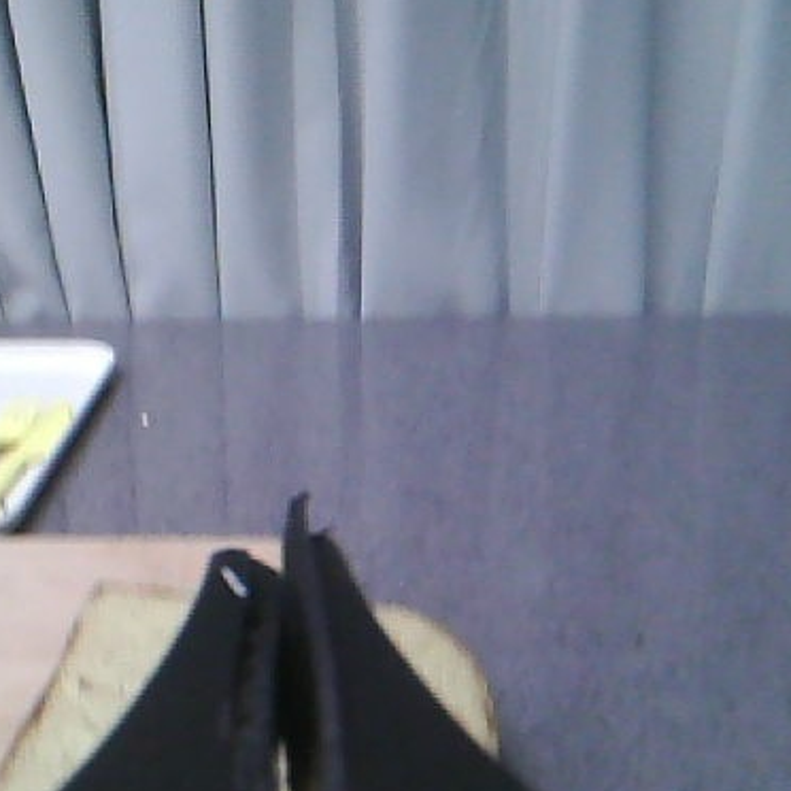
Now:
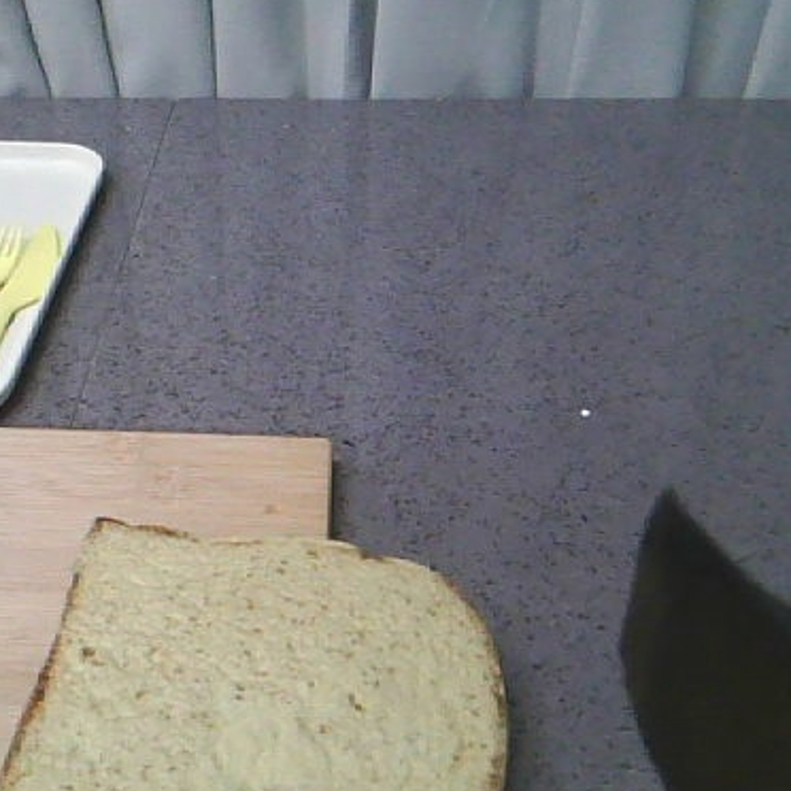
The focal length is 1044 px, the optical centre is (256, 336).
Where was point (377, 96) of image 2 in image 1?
[367, 317]
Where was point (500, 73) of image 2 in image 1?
[477, 291]
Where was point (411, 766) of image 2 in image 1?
hidden
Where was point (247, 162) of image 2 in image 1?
[248, 360]
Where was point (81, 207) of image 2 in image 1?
[93, 385]
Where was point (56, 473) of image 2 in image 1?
[60, 570]
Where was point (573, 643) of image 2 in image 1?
[567, 709]
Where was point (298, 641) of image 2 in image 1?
hidden
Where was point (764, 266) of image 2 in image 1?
[731, 427]
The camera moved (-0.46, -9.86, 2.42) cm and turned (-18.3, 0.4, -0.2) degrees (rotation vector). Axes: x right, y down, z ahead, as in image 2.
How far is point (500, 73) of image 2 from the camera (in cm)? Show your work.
Same point in image 1: (477, 291)
Lens distortion: small
Corrected for the turn = (477, 291) rotated by (18.3, -0.4, 0.2) degrees = (485, -59)
Shift in y = -59 − 73 = -132 px
Pixels from centre = -59 − 336 = -395 px
Depth = (focal length × move down − pixels from centre × move ahead) ÷ shift = (1044 × (-9.86) − (-395) × 2.42) ÷ (-132) = (-10293.84 − (-955.9)) ÷ (-132) = -9337.94 ÷ (-132) = 70.7 cm
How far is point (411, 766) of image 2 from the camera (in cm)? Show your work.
Same point in image 1: hidden, so can't triangulate
Estimated depth ≈ 29.6 cm
